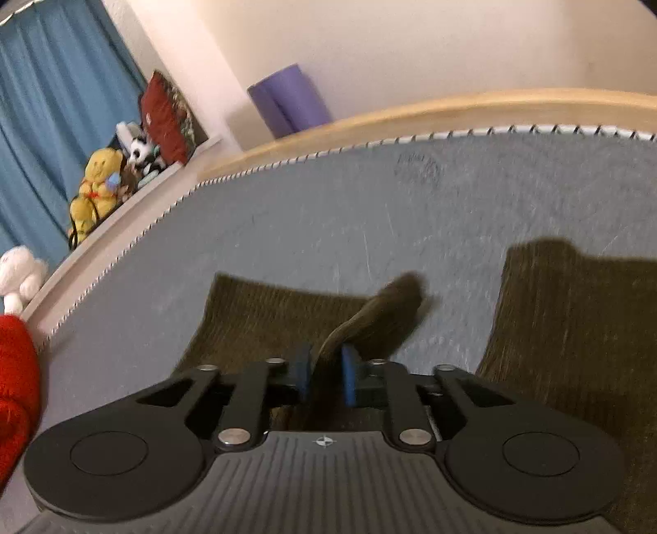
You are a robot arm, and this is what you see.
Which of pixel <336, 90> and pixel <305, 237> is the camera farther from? Pixel <336, 90>.
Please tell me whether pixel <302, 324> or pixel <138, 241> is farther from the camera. Pixel <138, 241>.
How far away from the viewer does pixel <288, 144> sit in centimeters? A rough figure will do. 72 centimeters.
